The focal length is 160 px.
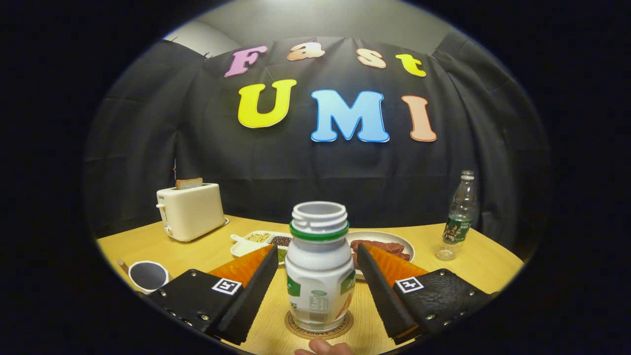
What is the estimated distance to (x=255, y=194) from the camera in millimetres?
752

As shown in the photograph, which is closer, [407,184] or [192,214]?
[192,214]

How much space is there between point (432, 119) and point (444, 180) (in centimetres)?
36.4

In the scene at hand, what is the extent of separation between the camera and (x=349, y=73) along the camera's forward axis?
0.646 m

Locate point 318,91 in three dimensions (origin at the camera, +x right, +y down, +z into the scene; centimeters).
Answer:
(-1.0, -52.1, 67.3)

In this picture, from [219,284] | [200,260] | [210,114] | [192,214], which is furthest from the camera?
[210,114]

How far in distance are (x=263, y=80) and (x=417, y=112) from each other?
858 millimetres

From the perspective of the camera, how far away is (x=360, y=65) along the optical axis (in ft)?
2.077

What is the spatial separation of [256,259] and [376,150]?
0.682m

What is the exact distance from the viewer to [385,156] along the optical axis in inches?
26.46

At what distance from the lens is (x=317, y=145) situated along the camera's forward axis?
2.290 feet

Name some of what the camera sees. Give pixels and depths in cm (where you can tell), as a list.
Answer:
- coaster (345, 326)
- wooden table (473, 268)
- uncapped bottle (320, 276)
- cup (148, 275)
- bread slice (188, 183): 39.8 cm

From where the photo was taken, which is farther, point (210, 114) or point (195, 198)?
point (210, 114)

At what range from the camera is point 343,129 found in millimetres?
679

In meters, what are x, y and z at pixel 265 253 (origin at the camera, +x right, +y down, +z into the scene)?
(-0.048, 0.069, 0.124)

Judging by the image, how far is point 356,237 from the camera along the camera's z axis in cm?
39.3

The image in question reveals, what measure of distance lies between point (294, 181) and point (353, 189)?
0.267 m

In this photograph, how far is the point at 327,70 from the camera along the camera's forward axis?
0.656 m
